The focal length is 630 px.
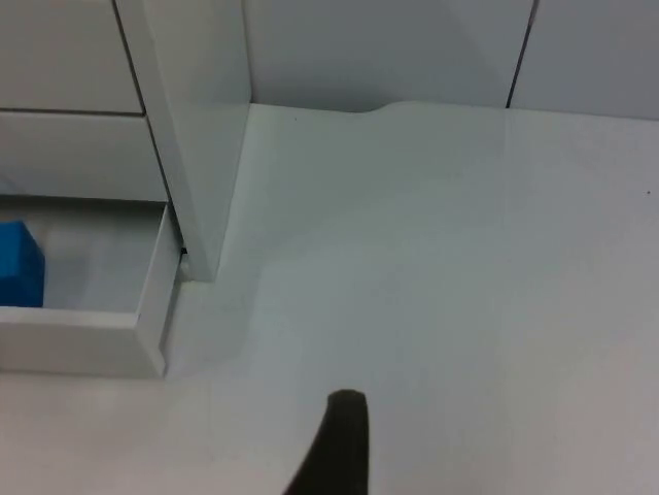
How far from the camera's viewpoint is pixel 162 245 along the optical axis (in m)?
0.451

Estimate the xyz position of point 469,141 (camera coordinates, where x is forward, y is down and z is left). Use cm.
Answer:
(64.4, -12.7, -14.4)

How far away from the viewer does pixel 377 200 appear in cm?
59.1

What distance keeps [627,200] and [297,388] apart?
1.190 ft

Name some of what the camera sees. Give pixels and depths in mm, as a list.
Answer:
- drawer [72, 335]: 415 mm
- grey wall [412, 53]: 624 mm
- blue block [19, 266]: 483 mm

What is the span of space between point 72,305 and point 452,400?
1.014 ft

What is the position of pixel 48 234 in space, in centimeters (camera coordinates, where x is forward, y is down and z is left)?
(55.4, -2.7, 24.4)

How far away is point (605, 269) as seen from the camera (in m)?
0.542

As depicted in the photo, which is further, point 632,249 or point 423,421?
point 632,249

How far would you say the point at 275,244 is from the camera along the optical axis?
555 mm

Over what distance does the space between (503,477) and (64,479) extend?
29.5cm

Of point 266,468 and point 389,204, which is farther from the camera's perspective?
point 389,204

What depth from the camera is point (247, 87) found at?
652 mm

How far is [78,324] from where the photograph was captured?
0.401m

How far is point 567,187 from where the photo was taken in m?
0.604

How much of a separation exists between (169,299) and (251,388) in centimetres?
10.9

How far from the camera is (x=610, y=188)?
60.4 cm

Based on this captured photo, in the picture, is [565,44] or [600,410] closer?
[600,410]
